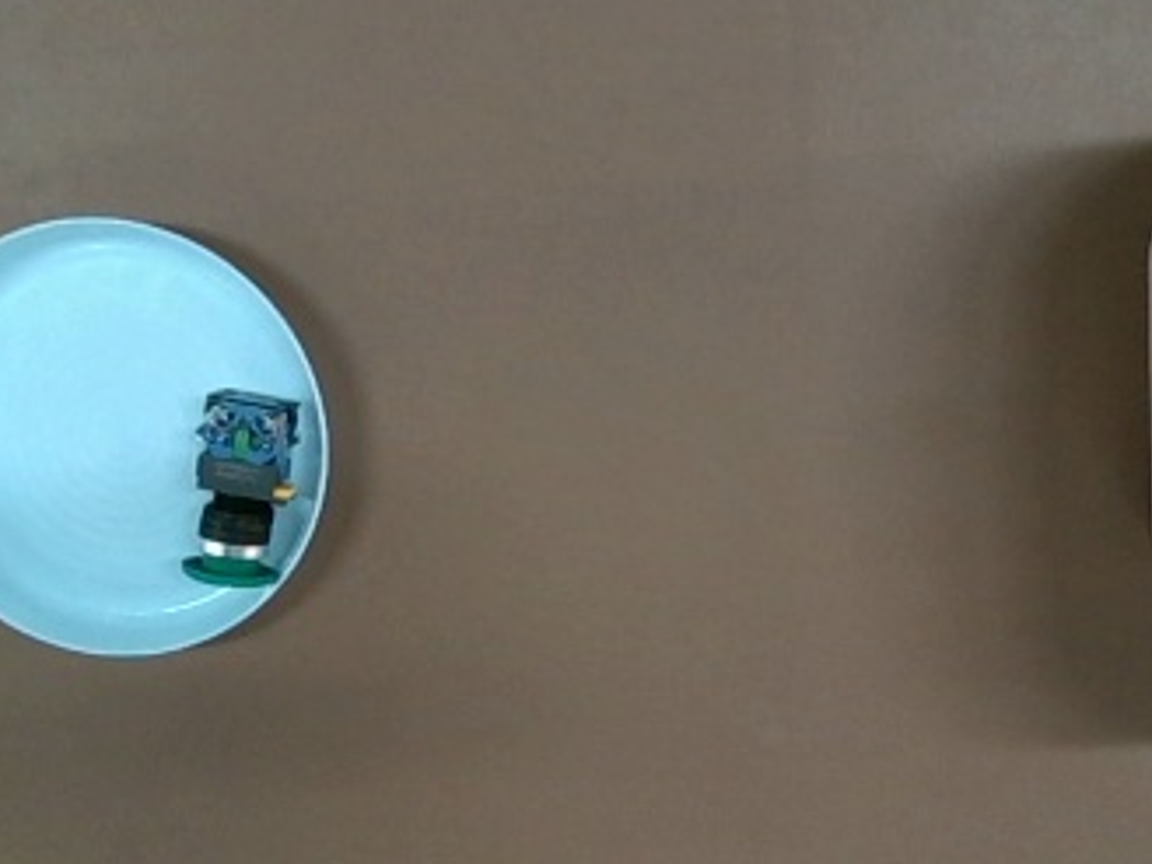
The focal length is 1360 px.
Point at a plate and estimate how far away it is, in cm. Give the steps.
Position in the image: (61, 365)
Endpoints: (106, 218), (106, 655)
Size in pixels = 655 - 218 = 437 px
Real size ≈ 18.5 cm
Distance = focal length · real size / size in pixels = 1360 · 18.5 / 437 = 57.6 cm
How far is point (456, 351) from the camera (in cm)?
56.8
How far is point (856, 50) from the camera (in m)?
0.54
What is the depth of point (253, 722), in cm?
60.4
